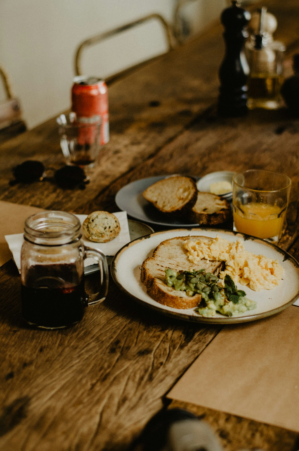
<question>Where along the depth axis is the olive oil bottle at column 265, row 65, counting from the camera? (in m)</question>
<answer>About 1.493 metres.</answer>
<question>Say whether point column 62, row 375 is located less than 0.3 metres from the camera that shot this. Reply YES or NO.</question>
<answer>NO.</answer>
